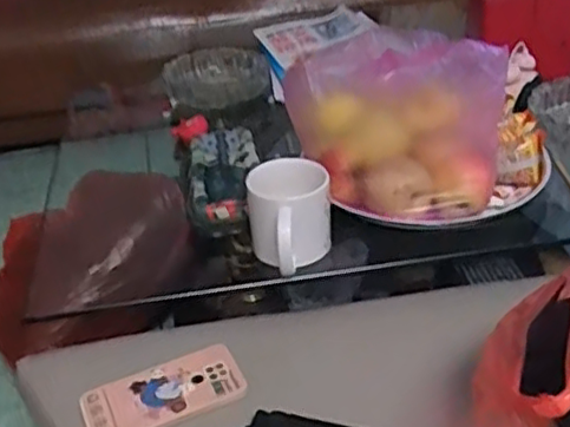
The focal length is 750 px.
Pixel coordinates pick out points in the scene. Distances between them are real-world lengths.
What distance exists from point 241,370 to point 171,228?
1.485 ft

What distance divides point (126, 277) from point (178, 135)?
233mm

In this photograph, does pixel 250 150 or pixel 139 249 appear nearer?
pixel 250 150

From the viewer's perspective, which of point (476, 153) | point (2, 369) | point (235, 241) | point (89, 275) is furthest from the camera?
point (2, 369)

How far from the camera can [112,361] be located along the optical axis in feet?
2.489

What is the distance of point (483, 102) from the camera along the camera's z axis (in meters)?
0.831

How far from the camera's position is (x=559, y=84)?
1058 mm

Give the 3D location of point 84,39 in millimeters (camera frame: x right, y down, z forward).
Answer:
(-430, -373, 1606)

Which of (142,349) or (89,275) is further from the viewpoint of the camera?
(89,275)

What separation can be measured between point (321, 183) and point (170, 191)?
0.442m

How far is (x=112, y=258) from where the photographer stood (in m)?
1.114

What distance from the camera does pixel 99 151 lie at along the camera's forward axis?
65.91 inches

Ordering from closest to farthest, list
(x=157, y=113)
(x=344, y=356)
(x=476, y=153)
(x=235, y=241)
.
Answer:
(x=344, y=356)
(x=476, y=153)
(x=235, y=241)
(x=157, y=113)

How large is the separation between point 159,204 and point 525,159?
0.556 meters

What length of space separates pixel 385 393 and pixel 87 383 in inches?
11.41

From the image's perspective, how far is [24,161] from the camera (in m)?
1.641

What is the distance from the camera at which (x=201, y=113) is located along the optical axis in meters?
1.090

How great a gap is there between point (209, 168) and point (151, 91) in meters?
1.208

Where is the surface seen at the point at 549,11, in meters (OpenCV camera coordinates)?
(0.392, -0.300, 1.109)

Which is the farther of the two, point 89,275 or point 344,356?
point 89,275

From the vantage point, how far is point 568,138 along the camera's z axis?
0.944m

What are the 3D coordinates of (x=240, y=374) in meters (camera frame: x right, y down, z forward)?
(-0.043, 0.155, 0.723)

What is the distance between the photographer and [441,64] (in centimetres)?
79.4
